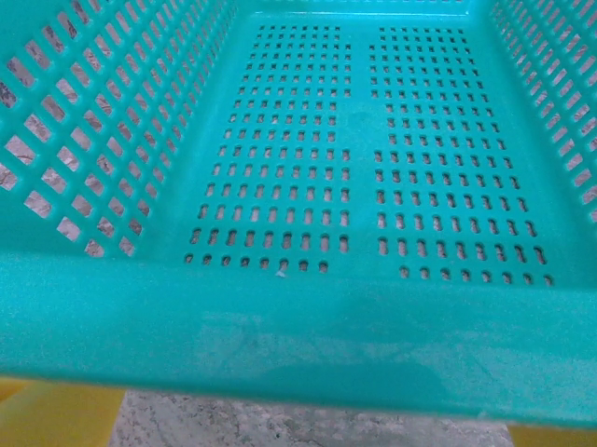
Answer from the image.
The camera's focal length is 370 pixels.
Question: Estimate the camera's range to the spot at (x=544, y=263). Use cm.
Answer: 16.8 cm

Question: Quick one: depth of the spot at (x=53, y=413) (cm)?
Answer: 6.9 cm

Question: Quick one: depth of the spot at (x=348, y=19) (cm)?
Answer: 31.4 cm

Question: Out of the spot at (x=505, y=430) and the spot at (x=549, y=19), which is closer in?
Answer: The spot at (x=505, y=430)

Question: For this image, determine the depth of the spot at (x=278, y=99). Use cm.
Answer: 24.8 cm

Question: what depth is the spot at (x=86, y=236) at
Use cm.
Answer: 13.5 cm

